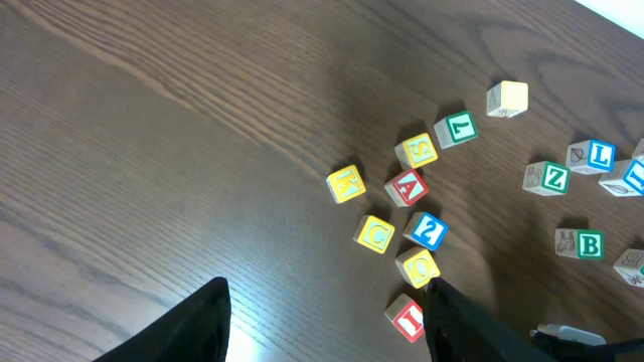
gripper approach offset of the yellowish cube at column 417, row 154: 24.5 centimetres
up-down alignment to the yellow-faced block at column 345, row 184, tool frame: 7.5 centimetres down
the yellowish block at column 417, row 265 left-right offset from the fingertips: 9.3 centimetres to the right
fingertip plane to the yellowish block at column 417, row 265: 18.6 centimetres
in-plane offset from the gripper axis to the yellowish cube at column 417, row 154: 9.6 centimetres to the right, 5.1 centimetres down
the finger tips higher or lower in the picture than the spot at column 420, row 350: Higher
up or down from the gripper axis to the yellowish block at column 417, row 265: Down
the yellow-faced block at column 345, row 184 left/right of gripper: Right
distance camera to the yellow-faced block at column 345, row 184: 32.9 centimetres
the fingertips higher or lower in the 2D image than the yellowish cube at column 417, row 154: Lower
